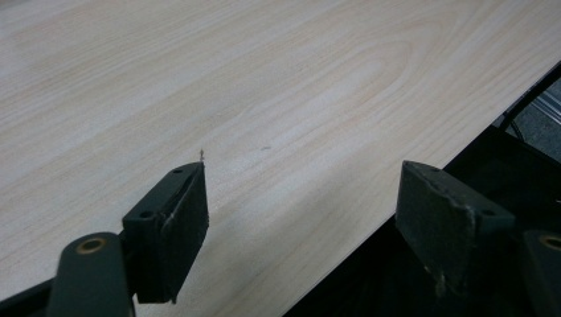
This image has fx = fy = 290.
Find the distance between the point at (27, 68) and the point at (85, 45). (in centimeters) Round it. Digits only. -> 3
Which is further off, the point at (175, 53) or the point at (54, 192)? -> point at (175, 53)
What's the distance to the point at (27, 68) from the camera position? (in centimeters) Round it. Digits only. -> 14
